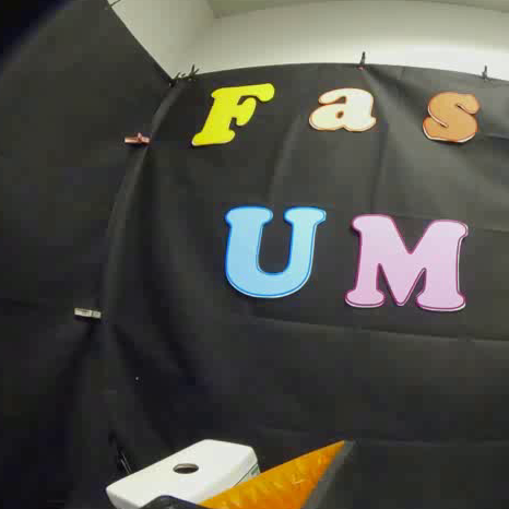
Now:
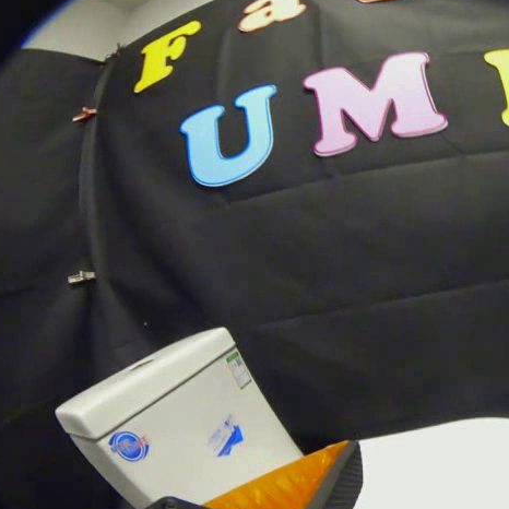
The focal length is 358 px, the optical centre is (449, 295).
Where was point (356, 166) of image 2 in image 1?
[378, 324]
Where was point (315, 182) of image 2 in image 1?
[337, 327]
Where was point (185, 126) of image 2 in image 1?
[231, 215]
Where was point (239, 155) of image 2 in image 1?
[275, 274]
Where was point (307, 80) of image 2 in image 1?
[356, 219]
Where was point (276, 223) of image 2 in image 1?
[292, 351]
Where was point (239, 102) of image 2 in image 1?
[289, 215]
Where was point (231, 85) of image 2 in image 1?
[285, 188]
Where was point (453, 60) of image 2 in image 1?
[487, 237]
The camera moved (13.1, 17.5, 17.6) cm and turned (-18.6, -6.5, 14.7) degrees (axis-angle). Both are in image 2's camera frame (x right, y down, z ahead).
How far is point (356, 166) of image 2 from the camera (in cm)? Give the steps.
Same point in image 1: (378, 324)
Lens distortion: too large to triangulate
Depth ~ 83.6 cm
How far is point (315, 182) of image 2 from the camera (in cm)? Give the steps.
Same point in image 1: (337, 327)
Lens distortion: too large to triangulate
Depth ~ 83.1 cm
